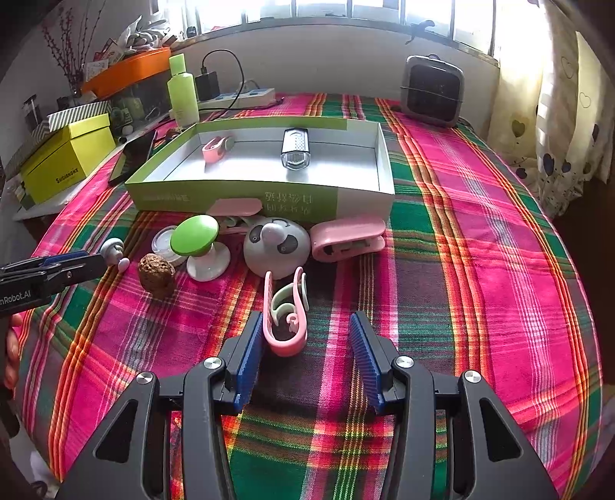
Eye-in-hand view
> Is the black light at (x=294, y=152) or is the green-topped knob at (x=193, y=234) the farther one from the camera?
The black light.
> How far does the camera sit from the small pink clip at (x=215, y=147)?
0.235 meters.
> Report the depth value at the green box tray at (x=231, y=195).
0.164 meters.
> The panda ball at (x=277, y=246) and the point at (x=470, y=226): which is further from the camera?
The point at (x=470, y=226).
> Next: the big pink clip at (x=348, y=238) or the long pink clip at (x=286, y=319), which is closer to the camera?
The long pink clip.
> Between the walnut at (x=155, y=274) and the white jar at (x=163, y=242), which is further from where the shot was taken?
The white jar.
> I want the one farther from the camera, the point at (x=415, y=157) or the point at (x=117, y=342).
The point at (x=415, y=157).
